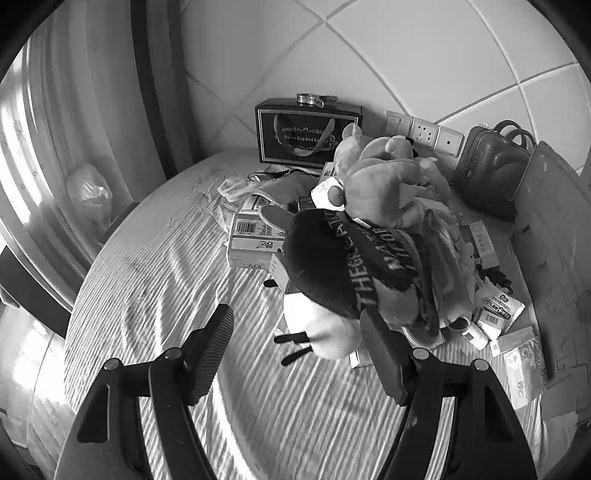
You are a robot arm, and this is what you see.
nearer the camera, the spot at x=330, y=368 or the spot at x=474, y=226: The spot at x=330, y=368.
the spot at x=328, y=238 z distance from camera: 0.238 m.
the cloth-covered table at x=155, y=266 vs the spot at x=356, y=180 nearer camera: The spot at x=356, y=180.
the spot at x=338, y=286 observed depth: 0.178 m.
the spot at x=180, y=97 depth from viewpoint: 0.548 m.
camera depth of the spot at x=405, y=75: 0.422 m.
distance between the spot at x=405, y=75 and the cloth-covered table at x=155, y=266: 0.753 m.
